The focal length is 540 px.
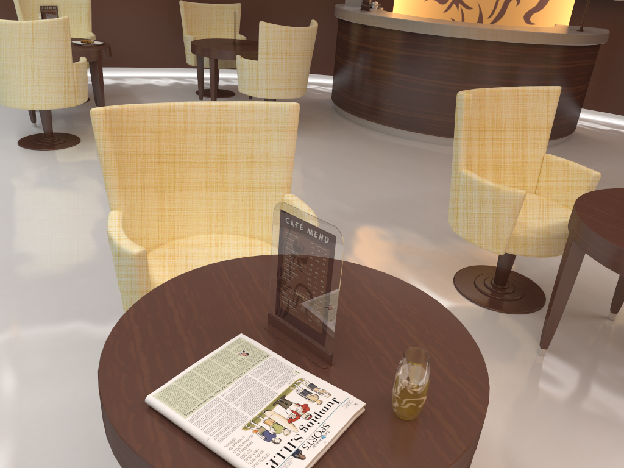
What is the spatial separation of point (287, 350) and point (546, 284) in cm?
220

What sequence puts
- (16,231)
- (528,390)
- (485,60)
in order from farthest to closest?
(485,60), (16,231), (528,390)

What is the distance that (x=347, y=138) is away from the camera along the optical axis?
525 centimetres

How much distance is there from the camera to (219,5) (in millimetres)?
6458

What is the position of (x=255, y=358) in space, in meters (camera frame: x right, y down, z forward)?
(-0.12, 0.27, 1.17)

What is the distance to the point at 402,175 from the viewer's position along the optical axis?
4398 millimetres

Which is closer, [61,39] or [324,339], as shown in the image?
[324,339]

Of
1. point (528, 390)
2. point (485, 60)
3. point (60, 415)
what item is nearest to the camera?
point (60, 415)

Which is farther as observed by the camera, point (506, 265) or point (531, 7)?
point (531, 7)

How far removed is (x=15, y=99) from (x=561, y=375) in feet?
13.3

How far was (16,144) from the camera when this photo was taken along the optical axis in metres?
4.41

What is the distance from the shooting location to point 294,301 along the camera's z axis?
123 cm

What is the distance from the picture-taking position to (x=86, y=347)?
223 centimetres

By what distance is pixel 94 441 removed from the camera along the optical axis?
181cm

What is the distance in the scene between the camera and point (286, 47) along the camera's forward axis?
4.76m

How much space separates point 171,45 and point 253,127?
18.9 ft

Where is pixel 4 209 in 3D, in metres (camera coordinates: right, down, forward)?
(-1.89, -0.15, 3.32)

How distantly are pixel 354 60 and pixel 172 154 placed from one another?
155 inches

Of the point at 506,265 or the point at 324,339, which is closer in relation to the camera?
the point at 324,339

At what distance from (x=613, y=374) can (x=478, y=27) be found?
3.38 metres

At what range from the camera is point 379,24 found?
16.7ft

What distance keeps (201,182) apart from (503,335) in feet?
5.05

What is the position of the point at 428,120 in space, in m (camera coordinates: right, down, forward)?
(1.12, -1.09, 5.19)
